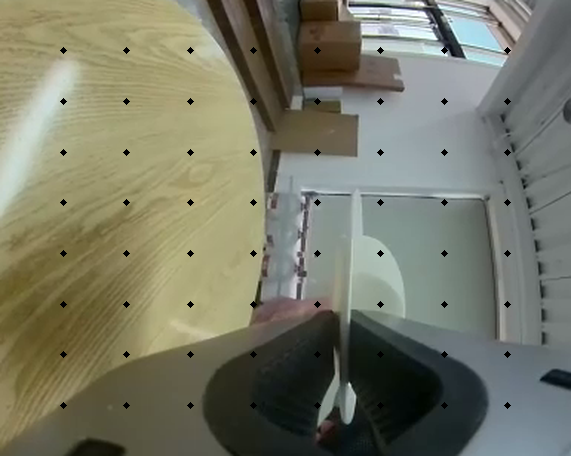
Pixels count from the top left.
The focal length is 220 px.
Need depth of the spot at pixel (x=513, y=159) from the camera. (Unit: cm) About 156 centimeters.
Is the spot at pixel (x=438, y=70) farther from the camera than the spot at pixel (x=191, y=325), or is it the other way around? The spot at pixel (x=438, y=70).
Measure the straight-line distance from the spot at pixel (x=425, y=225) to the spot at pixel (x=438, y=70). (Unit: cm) About 226 centimeters.
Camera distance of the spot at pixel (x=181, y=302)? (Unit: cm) About 29 centimeters.
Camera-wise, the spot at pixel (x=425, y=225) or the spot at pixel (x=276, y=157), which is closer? The spot at pixel (x=425, y=225).
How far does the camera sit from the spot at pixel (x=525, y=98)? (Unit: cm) About 122 centimeters.
